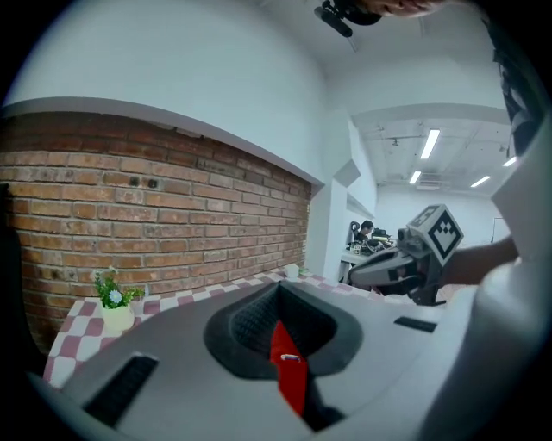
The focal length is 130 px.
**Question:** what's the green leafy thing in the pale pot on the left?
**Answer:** a small potted plant

**Question:** Next: the surface at (321, 119) or the person located at (366, 228), which is closer to the camera?
**Answer:** the surface at (321, 119)

**Question:** Can you tell how far the surface at (218, 133) is from the camera?
**Answer:** 42.6 centimetres

**Question:** From where this photo was taken, how far away is the surface at (316, 230)?
**Answer:** 106.9 centimetres

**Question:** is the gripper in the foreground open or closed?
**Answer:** can't tell for sure from this view

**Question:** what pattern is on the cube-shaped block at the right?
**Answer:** a black-and-white square marker

